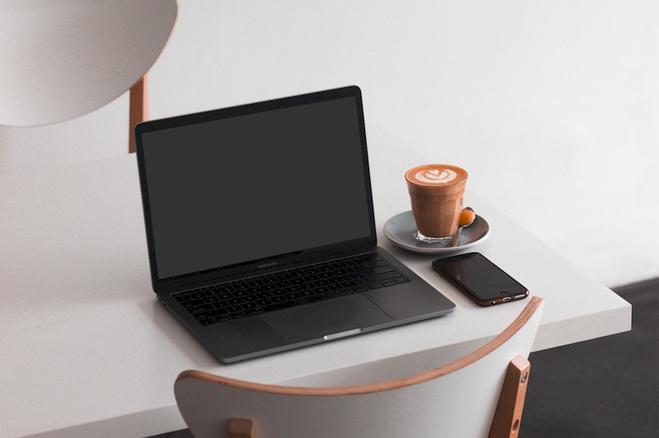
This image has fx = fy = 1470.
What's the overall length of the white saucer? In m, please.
0.13 meters
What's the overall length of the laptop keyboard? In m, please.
0.26 meters
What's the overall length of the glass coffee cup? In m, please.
0.10 meters
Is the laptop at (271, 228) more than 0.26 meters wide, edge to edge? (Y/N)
Y
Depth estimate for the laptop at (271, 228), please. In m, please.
1.84 meters
